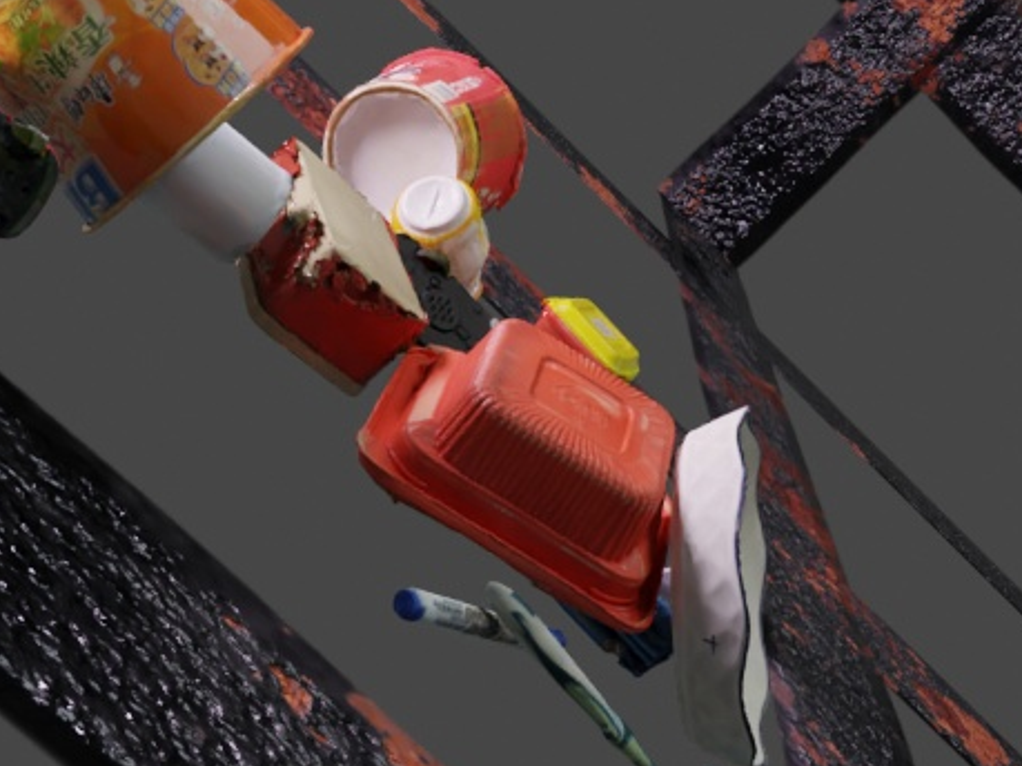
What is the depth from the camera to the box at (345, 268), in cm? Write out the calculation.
Edges: (273, 158), (427, 314)
Real span across the view ≈ 12.7 cm
Span in pixels = sqrt((427 - 273)^2 + (314 - 158)^2) = 219 px
Focal length ≈ 2040 px
Distance = focal length * real span / span in pixels = 2040 * 12.7 / 219 = 118.3 cm
